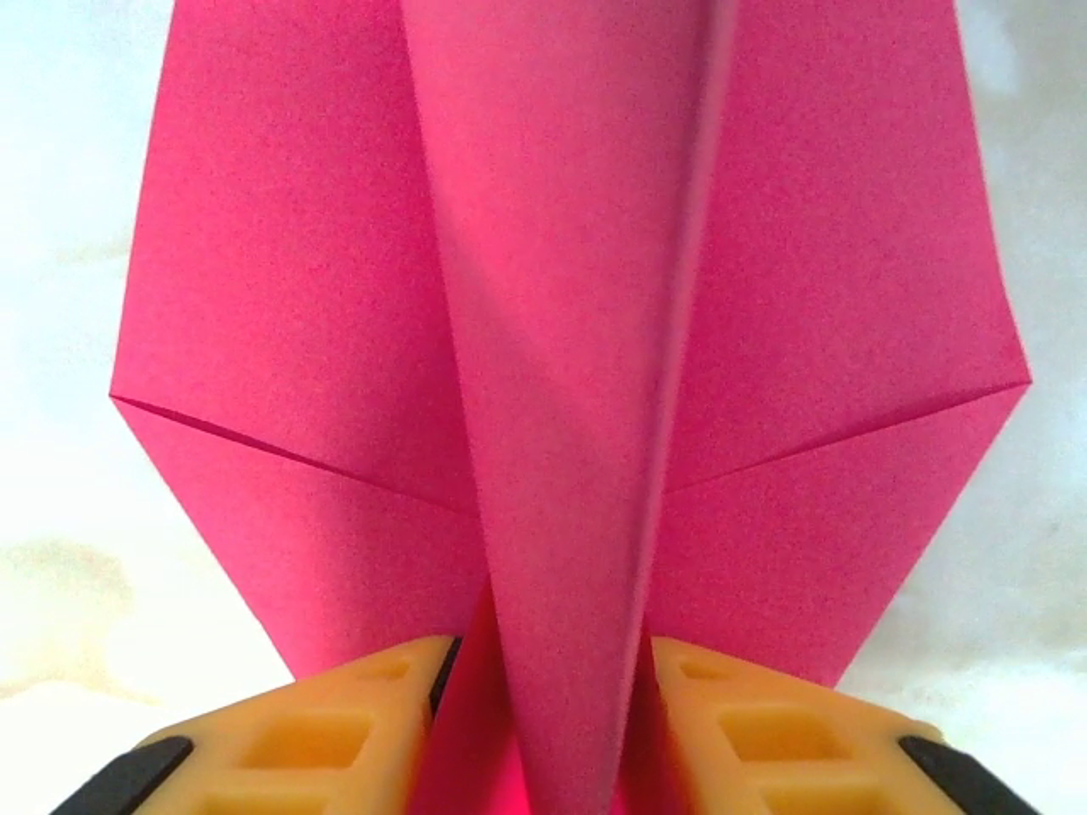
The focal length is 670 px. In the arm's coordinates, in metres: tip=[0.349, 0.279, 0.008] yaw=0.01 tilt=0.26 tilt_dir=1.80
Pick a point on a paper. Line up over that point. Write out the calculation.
Paper: at (707, 365)
Where the gripper would land: (548, 667)
Error right in the image ≈ 0.019 m
Error up in the image ≈ 0.044 m
Image right, in the arm's axes = (cos(yaw), sin(yaw)) = (cos(0.01), sin(0.01)) = (1.000, 0.010)
Image up, in the arm's axes = (-sin(yaw), cos(yaw)) = (-0.010, 1.000)
Move = error right × image right + error up × image up = 0.019 × (1.000, 0.010) + 0.044 × (-0.010, 1.000) = (0.019, 0.044) m
Goal = tip + move = (0.349, 0.279) + (0.019, 0.044) = (0.368, 0.323) m
Length of the move = √(0.019² + 0.044²) = 0.048 m
Lined up to begin with (within 0.02 m)? 0.048 ≥ 0.02, so no
